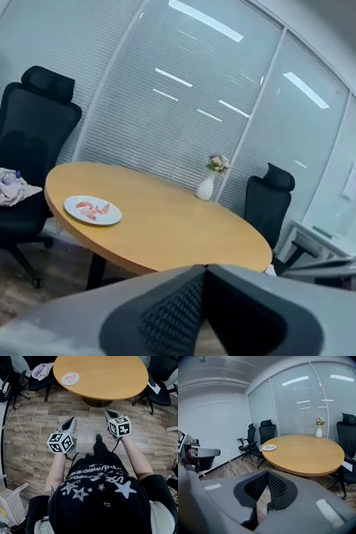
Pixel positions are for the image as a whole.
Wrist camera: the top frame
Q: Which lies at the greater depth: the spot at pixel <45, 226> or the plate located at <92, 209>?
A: The spot at pixel <45, 226>.
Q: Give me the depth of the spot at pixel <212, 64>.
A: Roughly 116.1 cm.
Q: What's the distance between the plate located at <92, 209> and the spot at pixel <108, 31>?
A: Roughly 121.2 cm.
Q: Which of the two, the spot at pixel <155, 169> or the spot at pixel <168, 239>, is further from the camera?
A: The spot at pixel <155, 169>.
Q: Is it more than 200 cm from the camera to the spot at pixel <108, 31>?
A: No.
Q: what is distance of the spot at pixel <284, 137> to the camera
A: Roughly 139.0 cm.
